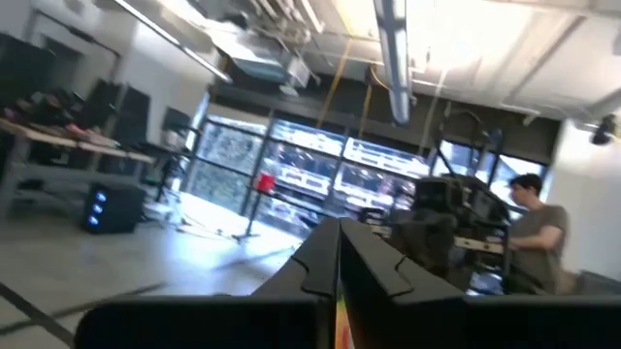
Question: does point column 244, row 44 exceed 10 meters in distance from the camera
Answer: nope

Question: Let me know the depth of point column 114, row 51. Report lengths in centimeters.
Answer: 410.2 centimeters

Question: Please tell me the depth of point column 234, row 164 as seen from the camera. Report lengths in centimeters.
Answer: 513.8 centimeters

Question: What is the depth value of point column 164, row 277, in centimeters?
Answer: 263.4 centimeters

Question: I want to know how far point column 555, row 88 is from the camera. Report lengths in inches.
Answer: 134.3 inches

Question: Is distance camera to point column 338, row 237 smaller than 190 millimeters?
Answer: yep

